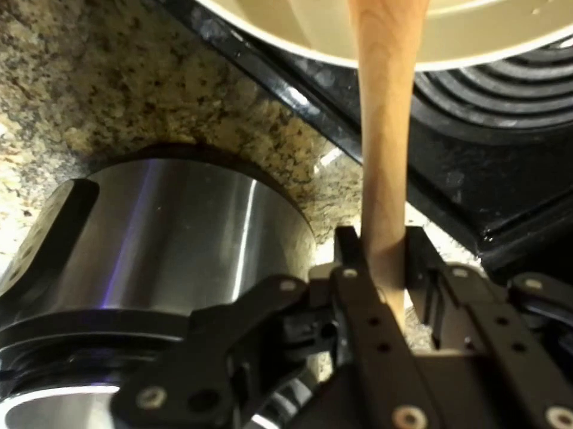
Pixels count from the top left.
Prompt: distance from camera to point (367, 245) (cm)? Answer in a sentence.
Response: Looking through the camera, point (367, 245) is about 15.9 cm away.

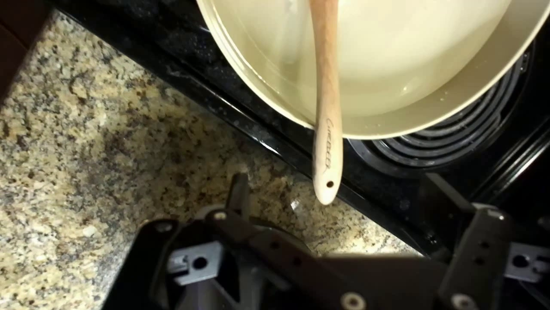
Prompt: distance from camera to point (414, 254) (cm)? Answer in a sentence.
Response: Looking through the camera, point (414, 254) is about 49.6 cm away.

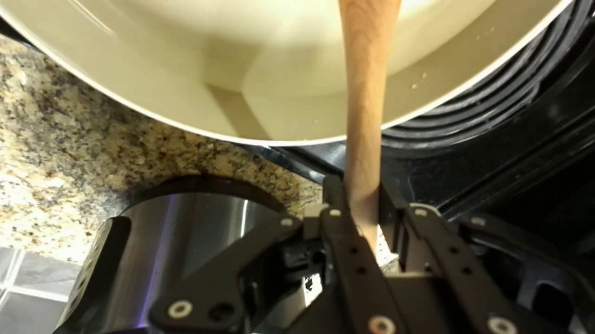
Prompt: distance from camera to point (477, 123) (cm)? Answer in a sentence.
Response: Looking through the camera, point (477, 123) is about 28.1 cm away.

